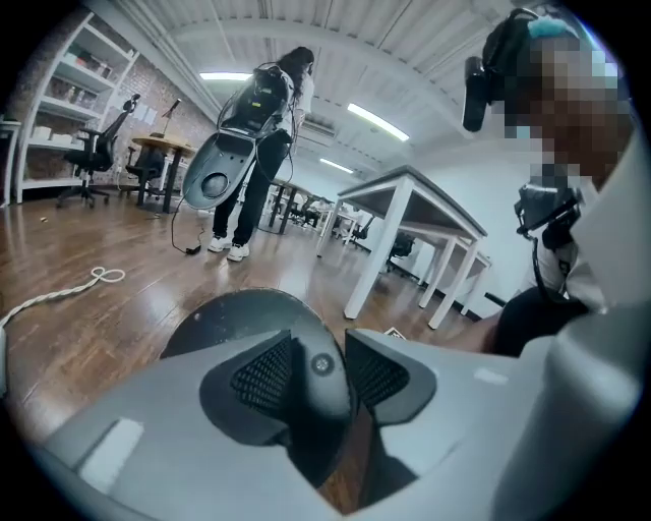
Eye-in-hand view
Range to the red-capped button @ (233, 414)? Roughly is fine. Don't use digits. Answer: red-capped button not found
